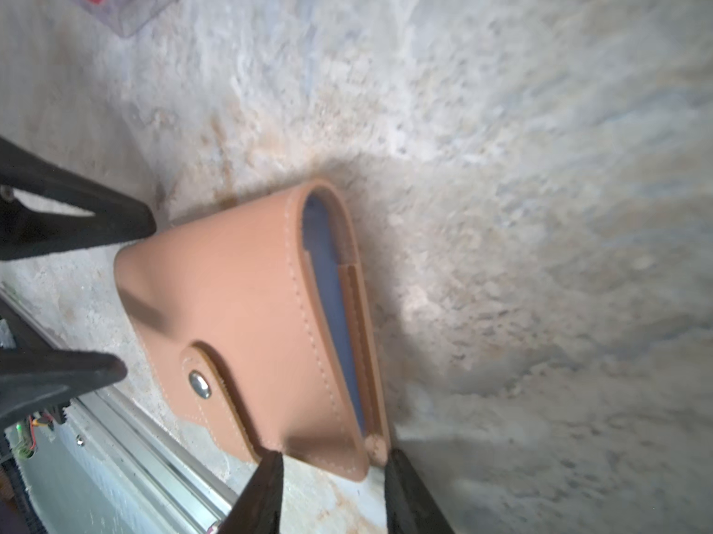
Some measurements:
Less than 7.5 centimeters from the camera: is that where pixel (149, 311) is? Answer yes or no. no
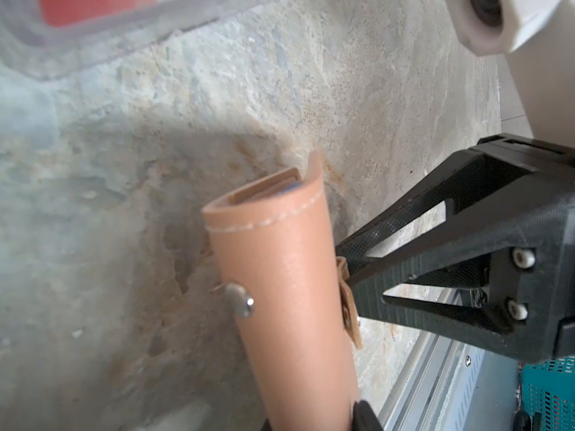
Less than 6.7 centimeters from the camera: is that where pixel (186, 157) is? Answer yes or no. no
